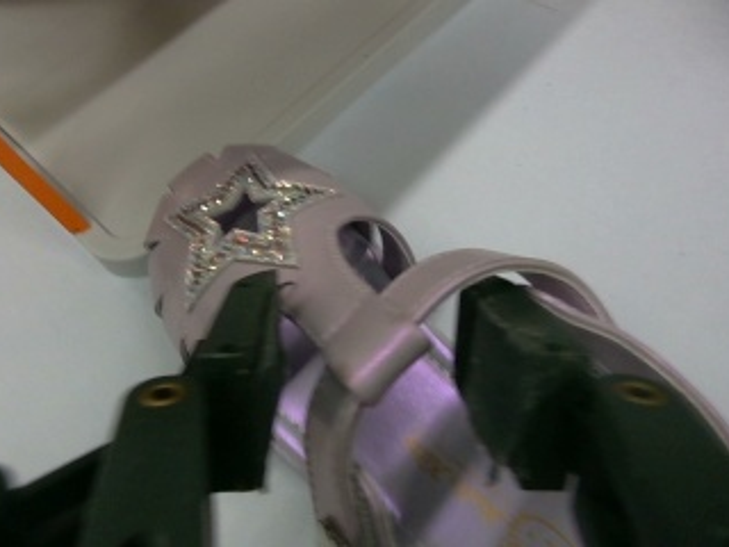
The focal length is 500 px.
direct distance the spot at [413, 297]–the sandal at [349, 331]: 12 mm
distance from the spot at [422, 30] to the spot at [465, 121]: 54 mm
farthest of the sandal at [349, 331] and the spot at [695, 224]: The spot at [695, 224]
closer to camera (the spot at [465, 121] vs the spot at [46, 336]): The spot at [46, 336]
